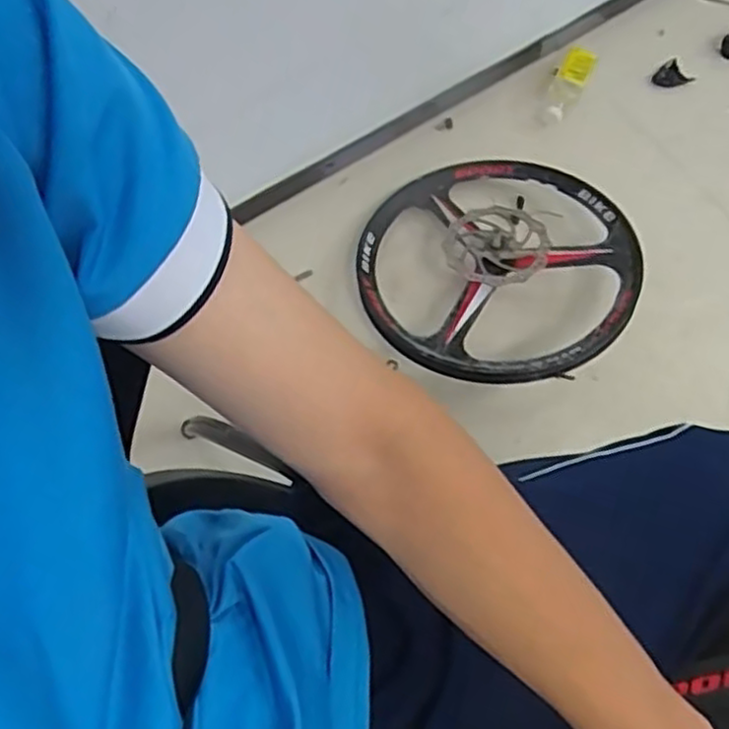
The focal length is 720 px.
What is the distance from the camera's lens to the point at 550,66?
1.299 meters

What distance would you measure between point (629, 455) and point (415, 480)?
26.4 centimetres

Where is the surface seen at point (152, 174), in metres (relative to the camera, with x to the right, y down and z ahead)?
(-0.074, -0.066, 0.252)

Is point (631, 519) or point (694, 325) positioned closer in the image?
point (631, 519)

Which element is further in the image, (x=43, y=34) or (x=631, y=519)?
(x=631, y=519)

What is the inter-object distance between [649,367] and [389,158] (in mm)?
550

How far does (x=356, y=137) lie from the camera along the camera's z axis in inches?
47.87

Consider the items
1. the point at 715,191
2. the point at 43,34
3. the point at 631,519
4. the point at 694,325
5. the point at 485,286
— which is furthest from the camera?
the point at 715,191

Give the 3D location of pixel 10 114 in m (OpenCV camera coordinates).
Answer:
(-0.102, -0.072, 0.207)

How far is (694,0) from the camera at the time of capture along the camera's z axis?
1.417 meters

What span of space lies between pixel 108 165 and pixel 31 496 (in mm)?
116

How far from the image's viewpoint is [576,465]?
527mm

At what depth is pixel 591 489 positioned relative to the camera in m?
0.517

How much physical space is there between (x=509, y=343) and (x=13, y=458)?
1.009 metres

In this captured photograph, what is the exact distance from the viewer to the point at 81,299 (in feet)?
0.782

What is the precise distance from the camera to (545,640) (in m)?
0.346

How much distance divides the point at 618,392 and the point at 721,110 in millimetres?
583

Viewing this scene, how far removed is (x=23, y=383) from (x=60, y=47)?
10.7 centimetres

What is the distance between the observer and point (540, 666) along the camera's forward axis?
0.354m

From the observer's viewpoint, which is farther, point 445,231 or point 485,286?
point 445,231

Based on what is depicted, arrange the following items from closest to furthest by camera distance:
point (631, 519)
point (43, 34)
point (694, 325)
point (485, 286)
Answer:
point (43, 34) → point (631, 519) → point (485, 286) → point (694, 325)

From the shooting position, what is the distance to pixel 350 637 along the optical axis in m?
0.437

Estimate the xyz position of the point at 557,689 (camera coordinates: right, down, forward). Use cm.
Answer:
(9.5, 16.0, 35.6)
